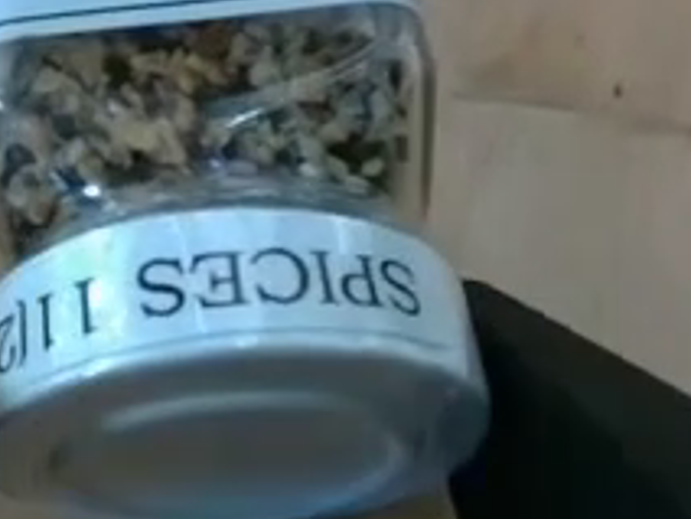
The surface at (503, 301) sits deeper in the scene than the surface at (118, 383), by 0.031 meters.
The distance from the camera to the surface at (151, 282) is 0.078 meters.
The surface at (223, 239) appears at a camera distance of 0.079 meters.
